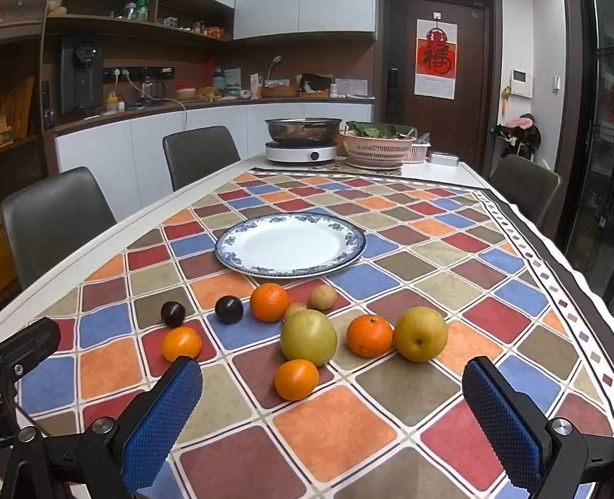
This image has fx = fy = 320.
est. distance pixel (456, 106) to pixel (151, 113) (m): 2.16
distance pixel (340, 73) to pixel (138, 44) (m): 1.44
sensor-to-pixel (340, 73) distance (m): 2.10
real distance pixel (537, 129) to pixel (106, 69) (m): 2.72
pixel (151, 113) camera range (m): 1.22
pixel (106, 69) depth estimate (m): 1.23
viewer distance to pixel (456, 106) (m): 2.14
